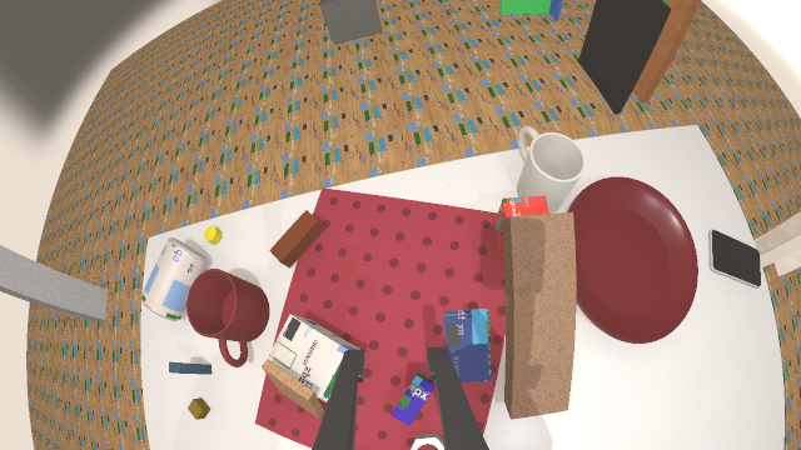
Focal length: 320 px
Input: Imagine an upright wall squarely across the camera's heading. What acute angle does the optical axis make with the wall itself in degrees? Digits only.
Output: 24
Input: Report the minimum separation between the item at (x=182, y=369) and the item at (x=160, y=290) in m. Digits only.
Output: 0.068
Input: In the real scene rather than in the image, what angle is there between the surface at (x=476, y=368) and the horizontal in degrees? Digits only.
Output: 0
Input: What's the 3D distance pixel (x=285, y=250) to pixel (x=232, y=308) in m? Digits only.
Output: 0.126
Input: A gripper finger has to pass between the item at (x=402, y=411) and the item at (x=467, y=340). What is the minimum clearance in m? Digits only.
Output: 0.010
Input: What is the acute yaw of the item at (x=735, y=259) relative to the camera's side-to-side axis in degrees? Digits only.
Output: 20
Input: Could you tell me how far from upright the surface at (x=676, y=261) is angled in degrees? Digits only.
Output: 63
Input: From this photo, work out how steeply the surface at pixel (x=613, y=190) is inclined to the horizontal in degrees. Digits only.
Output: 34
